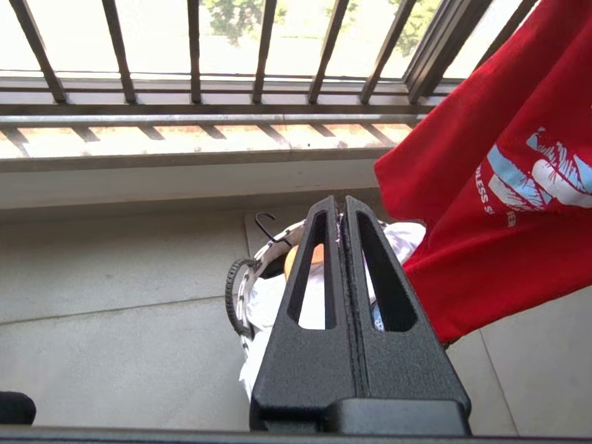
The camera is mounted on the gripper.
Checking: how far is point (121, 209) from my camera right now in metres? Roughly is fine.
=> 1.02
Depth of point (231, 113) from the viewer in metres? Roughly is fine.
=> 0.89
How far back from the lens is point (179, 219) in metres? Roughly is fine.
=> 1.09
